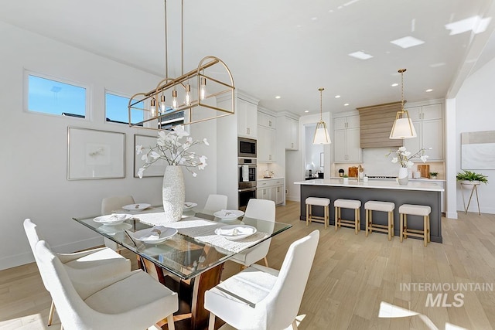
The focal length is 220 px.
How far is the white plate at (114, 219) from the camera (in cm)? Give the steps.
Edges: (93, 220), (130, 217)
True size ~ 35.8 cm
Size in pixels = sqrt((130 - 93)**2 + (220 - 217)**2) = 37 px
Depth = focal length * true size / size in pixels = 220 * 35.8 / 37 = 212.9 cm
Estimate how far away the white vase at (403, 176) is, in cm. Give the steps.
Edges: (403, 167), (403, 185)
True size ~ 31.9 cm
Size in pixels = 185 - 167 = 18 px
Depth = focal length * true size / size in pixels = 220 * 31.9 / 18 = 389.9 cm
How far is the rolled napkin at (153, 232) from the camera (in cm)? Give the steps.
Edges: (139, 232), (165, 230)
True size ~ 19.8 cm
Size in pixels = sqrt((165 - 139)**2 + (232 - 230)**2) = 26 px
Depth = focal length * true size / size in pixels = 220 * 19.8 / 26 = 167.5 cm
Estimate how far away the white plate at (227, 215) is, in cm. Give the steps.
Edges: (213, 214), (243, 214)
True size ~ 31.0 cm
Size in pixels = 243 - 213 = 30 px
Depth = focal length * true size / size in pixels = 220 * 31.0 / 30 = 227.3 cm
